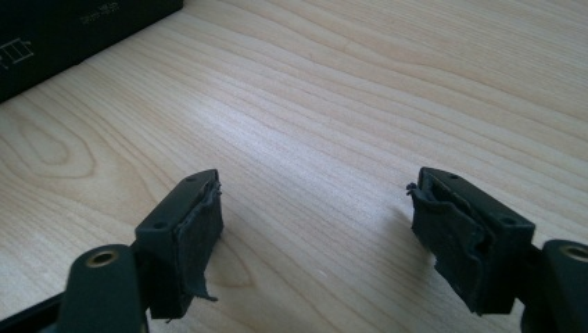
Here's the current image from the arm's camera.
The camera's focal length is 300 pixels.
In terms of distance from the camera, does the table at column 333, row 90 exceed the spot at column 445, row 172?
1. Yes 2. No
1
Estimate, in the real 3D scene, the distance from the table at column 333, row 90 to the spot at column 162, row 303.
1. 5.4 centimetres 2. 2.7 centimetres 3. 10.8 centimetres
3
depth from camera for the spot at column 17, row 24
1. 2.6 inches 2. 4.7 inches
2
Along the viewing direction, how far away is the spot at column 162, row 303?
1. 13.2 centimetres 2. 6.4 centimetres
2
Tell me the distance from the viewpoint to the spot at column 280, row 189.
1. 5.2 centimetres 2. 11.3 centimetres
2
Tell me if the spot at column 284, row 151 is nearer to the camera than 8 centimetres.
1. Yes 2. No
2
